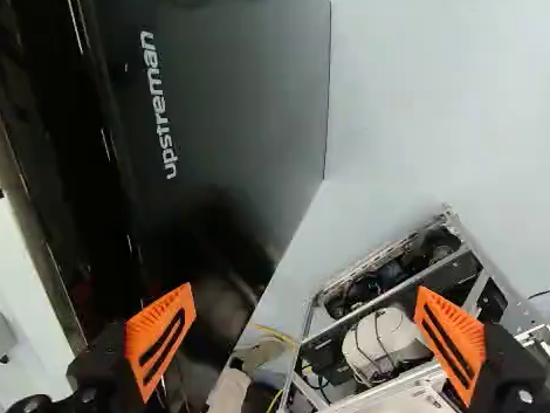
What depth would a depth sensor at the camera report for the point at [260, 367]? No need to be exact. Write numbers in words. Answer: one hundred twenty-six centimetres
What depth would a depth sensor at the camera report for the point at [453, 327]? No need to be exact. Write numbers in words. Answer: twelve centimetres
What depth would a depth sensor at the camera report for the point at [474, 69]? No need to be exact. Write numbers in words. Answer: seventy centimetres
What depth would a depth sensor at the camera report for the point at [478, 29]? No need to be exact. Write numbers in words. Answer: sixty-seven centimetres
What depth would a depth sensor at the camera report for the point at [430, 358]? No need to be exact. Write numbers in words. Answer: fifty-one centimetres
What depth would a depth sensor at the camera report for the point at [345, 129]? No need to be exact. Write numbers in words. Answer: eighty-three centimetres
